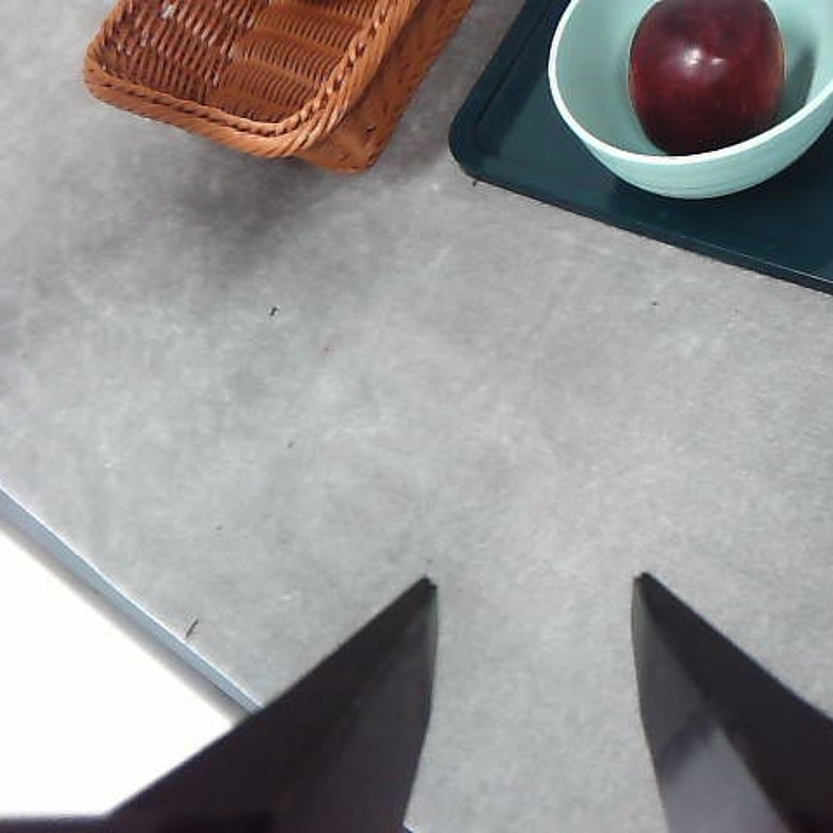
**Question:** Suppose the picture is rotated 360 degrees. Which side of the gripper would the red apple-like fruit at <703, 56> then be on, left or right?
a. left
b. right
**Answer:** b. right

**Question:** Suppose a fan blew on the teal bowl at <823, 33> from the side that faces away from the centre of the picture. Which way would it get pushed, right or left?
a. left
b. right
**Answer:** a. left

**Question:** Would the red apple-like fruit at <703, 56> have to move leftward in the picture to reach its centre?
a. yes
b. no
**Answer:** a. yes

